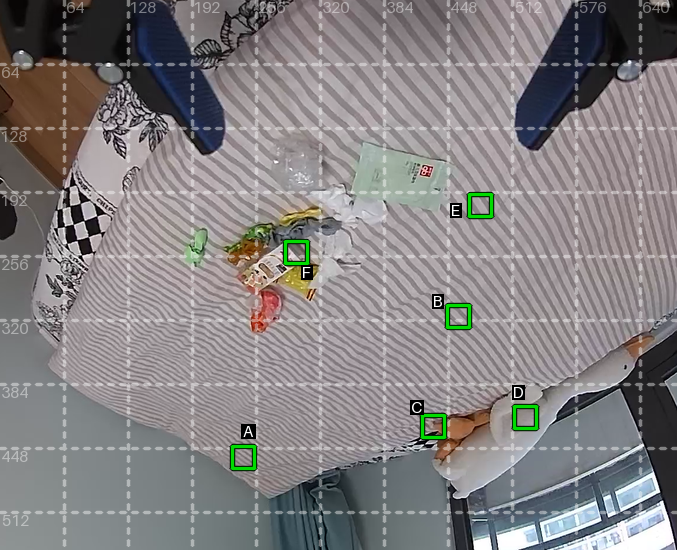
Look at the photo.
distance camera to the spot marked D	35.4 inches
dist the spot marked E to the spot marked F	12.8 inches
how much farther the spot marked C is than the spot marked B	11.8 inches
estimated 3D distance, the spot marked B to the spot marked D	18.1 inches
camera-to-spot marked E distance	22.5 inches
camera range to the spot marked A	46.6 inches
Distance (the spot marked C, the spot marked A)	27.2 inches
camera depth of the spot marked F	24.4 inches
